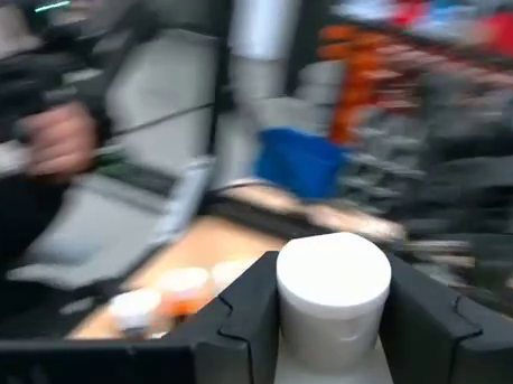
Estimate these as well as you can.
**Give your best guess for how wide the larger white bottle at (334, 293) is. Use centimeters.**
2.5 centimeters

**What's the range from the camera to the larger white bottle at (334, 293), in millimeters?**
81 millimeters

